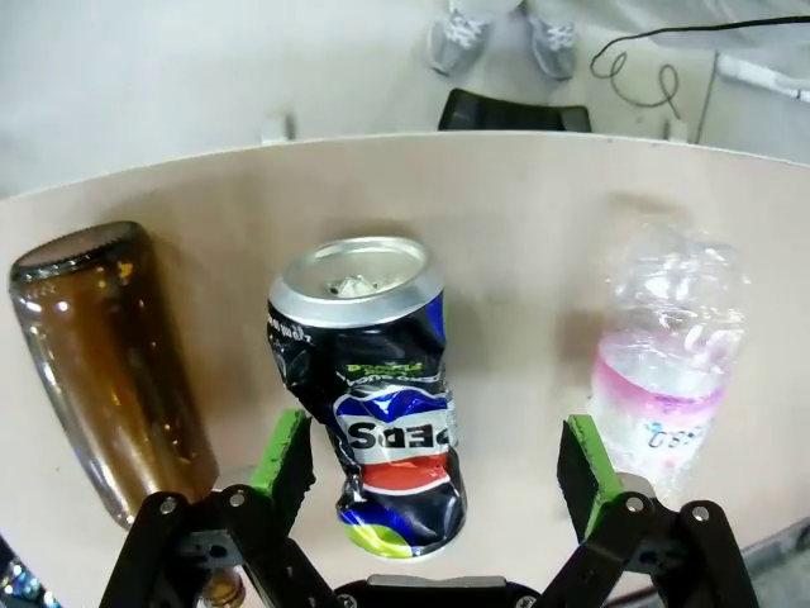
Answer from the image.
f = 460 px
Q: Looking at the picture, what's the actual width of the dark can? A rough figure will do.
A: 2 inches or so.
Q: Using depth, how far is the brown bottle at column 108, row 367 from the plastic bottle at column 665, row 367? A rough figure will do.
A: Straight line: 7 inches.
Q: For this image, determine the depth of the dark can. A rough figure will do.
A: It's about 5 inches away.
